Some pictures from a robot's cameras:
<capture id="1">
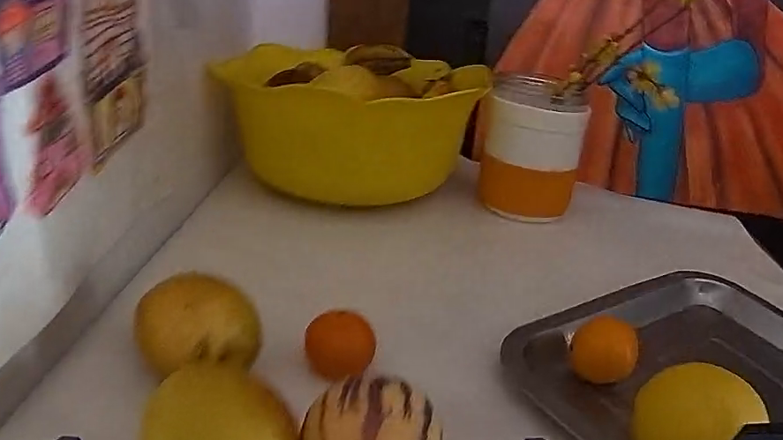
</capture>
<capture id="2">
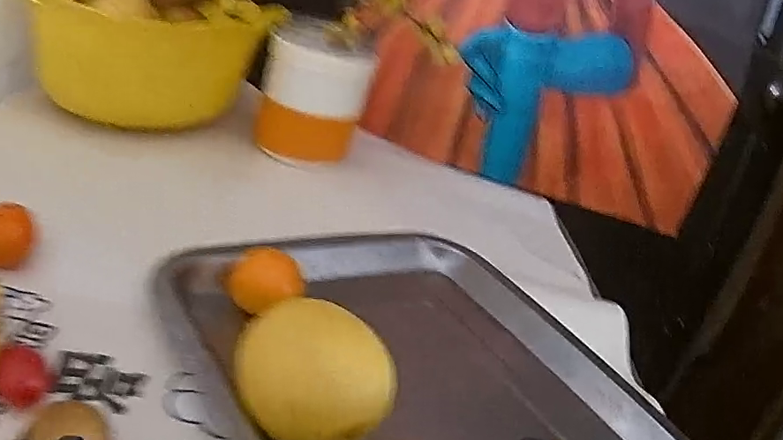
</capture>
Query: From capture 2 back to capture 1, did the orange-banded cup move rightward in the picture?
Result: Yes.
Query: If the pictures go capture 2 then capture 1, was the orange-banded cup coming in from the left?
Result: Yes.
